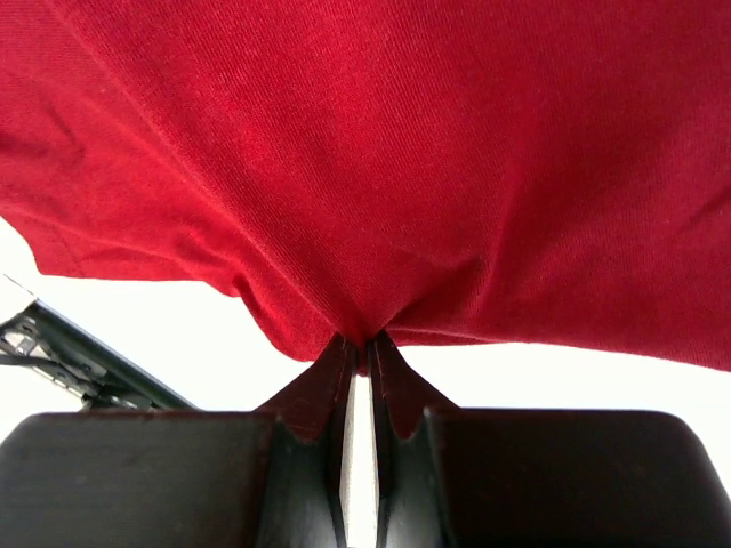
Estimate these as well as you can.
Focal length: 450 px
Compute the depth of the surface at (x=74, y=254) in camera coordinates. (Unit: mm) Its depth is about 188 millimeters.
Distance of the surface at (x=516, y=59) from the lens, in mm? Its depth is about 97 millimeters.
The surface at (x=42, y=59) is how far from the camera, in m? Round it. 0.13 meters or so.
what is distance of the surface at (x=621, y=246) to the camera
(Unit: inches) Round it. 5 inches from the camera.
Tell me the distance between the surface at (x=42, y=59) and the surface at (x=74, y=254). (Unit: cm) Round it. I get 8 centimeters.
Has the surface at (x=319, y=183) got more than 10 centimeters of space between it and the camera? yes
